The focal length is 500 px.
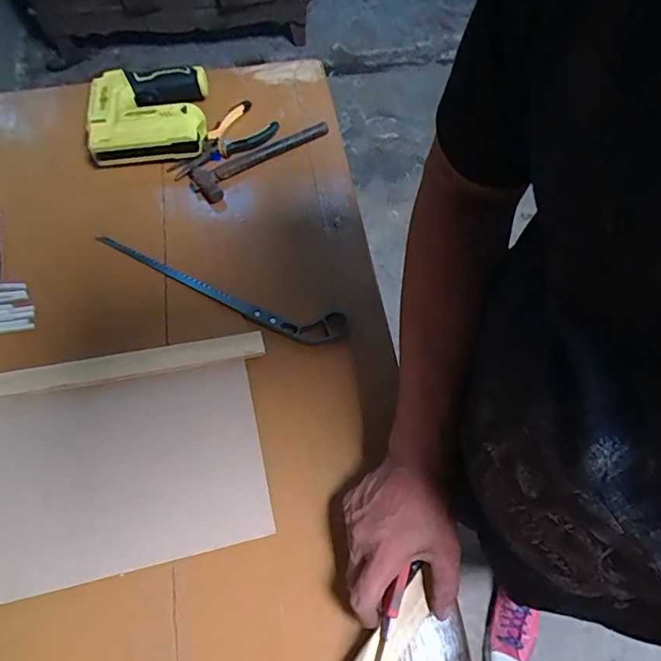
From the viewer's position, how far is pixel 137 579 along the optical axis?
44.4cm

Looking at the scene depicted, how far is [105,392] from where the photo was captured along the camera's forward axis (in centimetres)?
52.6

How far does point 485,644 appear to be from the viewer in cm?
109.2

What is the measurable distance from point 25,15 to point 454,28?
5.284ft

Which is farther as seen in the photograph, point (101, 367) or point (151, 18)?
point (151, 18)

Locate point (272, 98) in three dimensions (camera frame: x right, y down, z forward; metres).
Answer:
(-0.084, -0.336, 0.732)

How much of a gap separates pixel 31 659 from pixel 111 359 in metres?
0.269

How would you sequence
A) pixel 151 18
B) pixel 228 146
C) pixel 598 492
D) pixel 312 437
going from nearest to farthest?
pixel 598 492 < pixel 312 437 < pixel 228 146 < pixel 151 18

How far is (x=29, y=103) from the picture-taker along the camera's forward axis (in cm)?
71.0

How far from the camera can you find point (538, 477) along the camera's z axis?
10.98 inches

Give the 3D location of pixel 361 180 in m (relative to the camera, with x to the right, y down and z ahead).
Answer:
(0.104, -0.505, 1.692)

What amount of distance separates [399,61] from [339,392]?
1873 millimetres

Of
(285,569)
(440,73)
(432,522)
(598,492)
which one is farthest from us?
(440,73)

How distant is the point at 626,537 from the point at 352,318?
0.367 m

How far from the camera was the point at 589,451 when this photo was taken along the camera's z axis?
24.1 centimetres

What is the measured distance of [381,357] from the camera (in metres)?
0.546

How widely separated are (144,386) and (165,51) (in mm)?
1799

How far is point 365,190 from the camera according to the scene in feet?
5.512

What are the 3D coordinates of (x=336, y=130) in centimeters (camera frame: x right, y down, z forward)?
(0.9, -28.1, 70.7)

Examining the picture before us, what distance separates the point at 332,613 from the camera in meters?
0.440

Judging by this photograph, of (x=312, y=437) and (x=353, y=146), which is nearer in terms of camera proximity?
(x=312, y=437)

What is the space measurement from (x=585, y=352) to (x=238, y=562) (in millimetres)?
354

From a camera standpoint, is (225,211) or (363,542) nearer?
(363,542)
